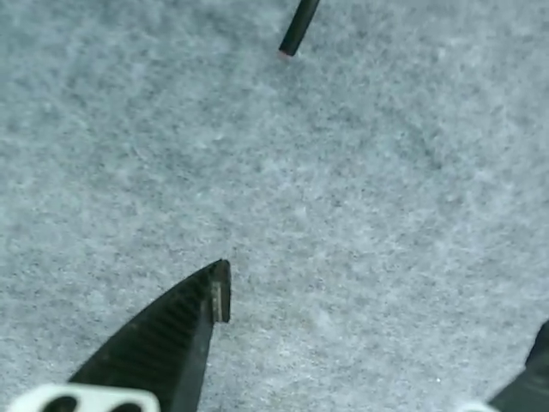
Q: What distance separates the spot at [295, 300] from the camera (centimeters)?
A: Roughly 16.7 cm.
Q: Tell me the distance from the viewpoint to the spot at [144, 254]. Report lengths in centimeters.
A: Roughly 15.8 cm.
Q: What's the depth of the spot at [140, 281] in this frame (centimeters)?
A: Roughly 16.4 cm.
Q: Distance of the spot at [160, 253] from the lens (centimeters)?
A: Roughly 15.8 cm.
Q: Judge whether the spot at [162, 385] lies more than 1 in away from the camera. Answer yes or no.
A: Yes.
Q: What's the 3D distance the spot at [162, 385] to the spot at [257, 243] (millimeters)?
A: Roughly 81 mm.
